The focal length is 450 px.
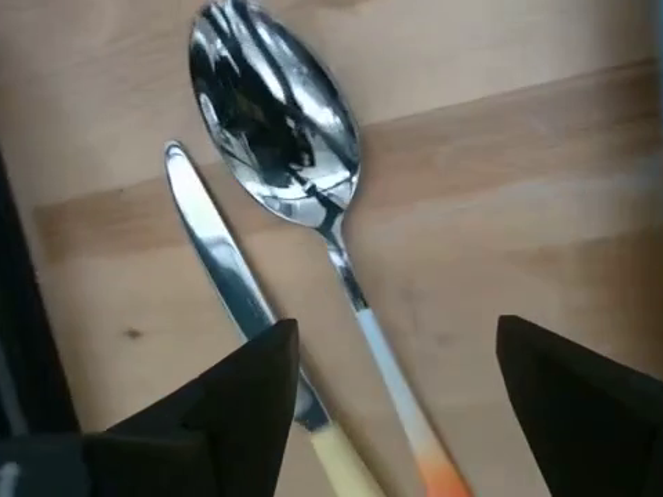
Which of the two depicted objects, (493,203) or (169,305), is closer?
(493,203)

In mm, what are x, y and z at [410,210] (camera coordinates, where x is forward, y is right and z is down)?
(153, 28, -13)

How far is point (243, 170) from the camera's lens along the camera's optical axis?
15.9 cm

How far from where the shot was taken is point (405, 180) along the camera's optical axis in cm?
15.1

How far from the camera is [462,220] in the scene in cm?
14.9

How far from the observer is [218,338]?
181mm

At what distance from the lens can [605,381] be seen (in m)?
0.07

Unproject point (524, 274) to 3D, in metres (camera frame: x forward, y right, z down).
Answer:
(0.147, 0.065, 0.009)

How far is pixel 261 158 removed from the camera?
0.16 meters

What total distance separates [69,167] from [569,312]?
0.644ft

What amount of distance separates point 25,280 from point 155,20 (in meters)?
0.12

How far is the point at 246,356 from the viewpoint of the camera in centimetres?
8.4

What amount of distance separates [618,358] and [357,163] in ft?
0.35

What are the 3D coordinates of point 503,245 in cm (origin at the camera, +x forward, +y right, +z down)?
(14.7, 5.8, -0.1)

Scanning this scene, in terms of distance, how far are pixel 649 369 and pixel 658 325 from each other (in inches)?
0.61

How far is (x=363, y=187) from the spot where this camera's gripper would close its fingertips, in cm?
6.3

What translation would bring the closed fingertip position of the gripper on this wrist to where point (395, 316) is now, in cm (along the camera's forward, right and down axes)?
(5.2, 0.8, 0.5)

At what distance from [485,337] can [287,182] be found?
8.7 cm

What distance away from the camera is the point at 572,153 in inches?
5.37

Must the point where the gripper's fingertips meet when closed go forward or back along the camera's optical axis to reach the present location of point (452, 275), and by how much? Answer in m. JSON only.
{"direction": "forward", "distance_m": 0.045}

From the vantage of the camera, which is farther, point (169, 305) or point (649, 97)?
point (169, 305)

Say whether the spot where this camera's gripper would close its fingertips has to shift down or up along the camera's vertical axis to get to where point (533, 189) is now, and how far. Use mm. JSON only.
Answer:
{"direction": "up", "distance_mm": 39}

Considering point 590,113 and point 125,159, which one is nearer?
point 590,113

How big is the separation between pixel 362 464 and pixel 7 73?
212mm

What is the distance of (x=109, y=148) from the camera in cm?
17.9
